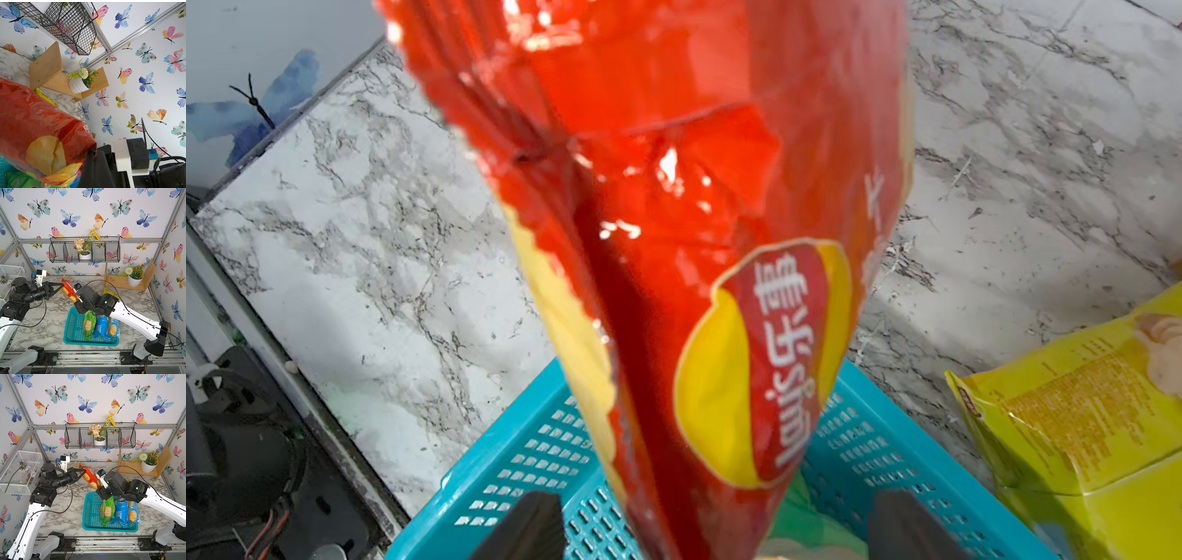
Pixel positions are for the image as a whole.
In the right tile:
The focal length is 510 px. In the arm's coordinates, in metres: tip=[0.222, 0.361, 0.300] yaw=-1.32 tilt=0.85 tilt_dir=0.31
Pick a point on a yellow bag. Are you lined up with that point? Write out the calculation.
Yellow bag: at (1151, 439)
Going straight down, the gripper lands at: (732, 473)
Gap right in the image ≈ 0.243 m
Gap up in the image ≈ 0.020 m
Image right, in the arm's axes = (cos(yaw), sin(yaw)) = (cos(-1.32), sin(-1.32)) = (0.248, -0.969)
Image up, in the arm's axes = (-sin(yaw), cos(yaw)) = (0.969, 0.248)
Move = gap right × image right + gap up × image up = 0.243 × (0.248, -0.969) + 0.020 × (0.969, 0.248) = (0.080, -0.231) m
Target = tip + move = (0.222, 0.361) + (0.080, -0.231) = (0.302, 0.130) m
Distance to move = √(0.080² + (-0.231)²) = 0.244 m
Lined up (within 0.02 m)? 0.244 ≥ 0.02, so no
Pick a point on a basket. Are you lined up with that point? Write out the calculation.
Basket: at (492, 478)
Going straight down, the gripper lands at: (732, 473)
Gap right in the image ≈ -0.133 m
Gap up in the image ≈ -0.001 m
Image right, in the arm's axes = (cos(yaw), sin(yaw)) = (cos(-1.32), sin(-1.32)) = (0.248, -0.969)
Image up, in the arm's axes = (-sin(yaw), cos(yaw)) = (0.969, 0.248)
Move = gap right × image right + gap up × image up = -0.133 × (0.248, -0.969) + (-0.001) × (0.969, 0.248) = (-0.034, 0.129) m
Target = tip + move = (0.222, 0.361) + (-0.034, 0.129) = (0.188, 0.490) m
Distance to move = √((-0.034)² + 0.129²) = 0.133 m
Lined up (within 0.02 m)? 0.133 ≥ 0.02, so no
